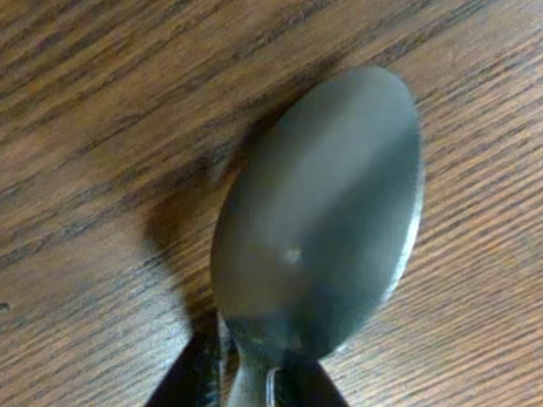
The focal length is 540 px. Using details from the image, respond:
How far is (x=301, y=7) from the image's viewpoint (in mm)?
73

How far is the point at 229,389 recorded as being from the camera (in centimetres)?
9.8

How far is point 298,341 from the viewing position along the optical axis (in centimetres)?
8.6

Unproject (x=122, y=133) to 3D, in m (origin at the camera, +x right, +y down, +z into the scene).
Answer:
(-0.023, -0.011, 0.080)

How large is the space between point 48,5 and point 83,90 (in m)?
0.01

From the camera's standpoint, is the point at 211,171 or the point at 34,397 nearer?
the point at 211,171

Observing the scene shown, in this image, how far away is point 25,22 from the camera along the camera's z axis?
7.2cm

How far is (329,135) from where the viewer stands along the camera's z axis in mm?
78

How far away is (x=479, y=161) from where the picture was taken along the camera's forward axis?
0.09 m

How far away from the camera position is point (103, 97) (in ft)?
0.26

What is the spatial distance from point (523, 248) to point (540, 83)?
0.095 ft

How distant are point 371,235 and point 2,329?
0.07m

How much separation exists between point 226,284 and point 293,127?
27 millimetres

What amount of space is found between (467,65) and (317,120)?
0.077 feet

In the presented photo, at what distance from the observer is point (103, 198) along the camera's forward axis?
0.09 meters

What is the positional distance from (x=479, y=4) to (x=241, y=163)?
1.62 inches

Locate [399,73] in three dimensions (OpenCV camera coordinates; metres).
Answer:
(0.019, -0.019, 0.078)

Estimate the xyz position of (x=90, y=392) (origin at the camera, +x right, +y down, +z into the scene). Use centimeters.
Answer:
(-3.5, 3.6, 10.5)

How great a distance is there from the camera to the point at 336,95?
77 mm

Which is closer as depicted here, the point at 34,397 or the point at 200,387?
the point at 200,387
